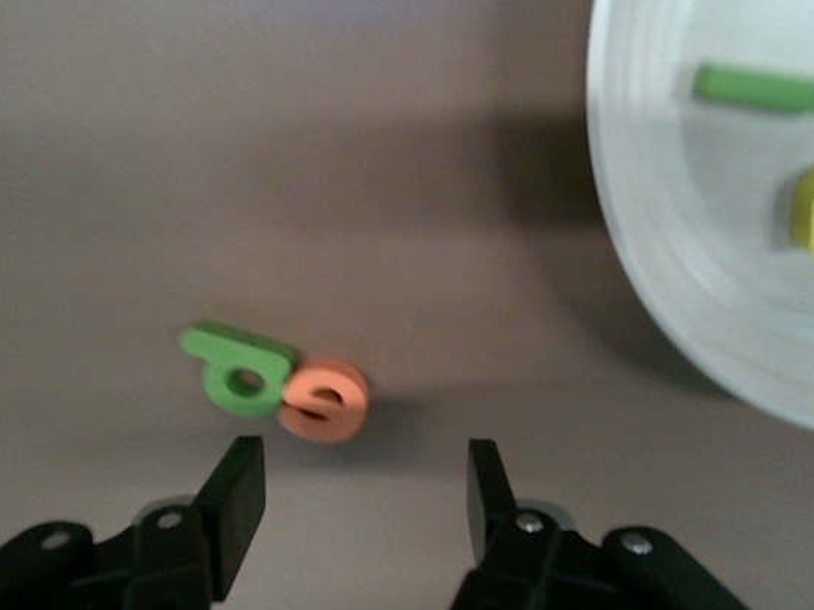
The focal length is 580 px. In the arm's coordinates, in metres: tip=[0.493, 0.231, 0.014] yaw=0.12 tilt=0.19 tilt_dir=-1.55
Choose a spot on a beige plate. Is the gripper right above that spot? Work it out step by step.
Beige plate: at (671, 272)
Spot straight below the gripper: (372, 428)
Gap right in the image ~ 0.079 m
Gap up in the image ~ 0.059 m
Image right, in the arm's axes = (cos(yaw), sin(yaw)) = (cos(0.12), sin(0.12)) = (0.993, 0.120)
Image up, in the arm's axes = (-sin(yaw), cos(yaw)) = (-0.120, 0.993)
Move = gap right * image right + gap up * image up = 0.079 * (0.993, 0.120) + 0.059 * (-0.120, 0.993) = (0.071, 0.068) m
New position = tip + move = (0.493, 0.231) + (0.071, 0.068) = (0.564, 0.299) m
Length of the move = sqrt(0.071**2 + 0.068**2) = 0.098 m
Lined up (within 0.02 m)? 0.098 >= 0.02, so no
